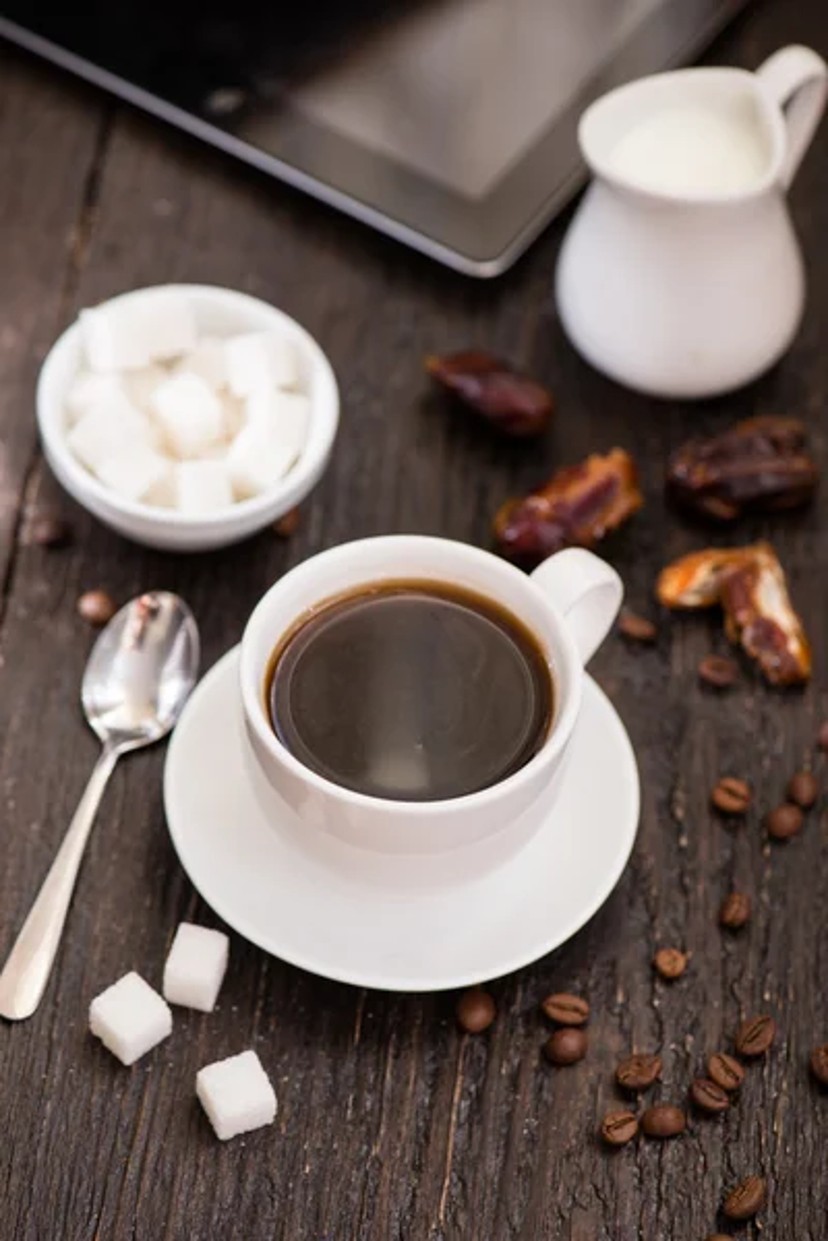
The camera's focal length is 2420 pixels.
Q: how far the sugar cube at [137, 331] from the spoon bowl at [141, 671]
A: approx. 11.1 centimetres
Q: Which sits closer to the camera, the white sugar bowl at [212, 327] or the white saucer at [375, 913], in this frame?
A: the white saucer
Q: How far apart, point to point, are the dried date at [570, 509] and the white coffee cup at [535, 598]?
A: approx. 11.3 centimetres
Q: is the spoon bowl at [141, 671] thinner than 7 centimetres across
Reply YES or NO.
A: YES
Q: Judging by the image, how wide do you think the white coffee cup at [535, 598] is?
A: approx. 9.4 centimetres
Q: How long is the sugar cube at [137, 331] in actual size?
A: approx. 3.6 centimetres
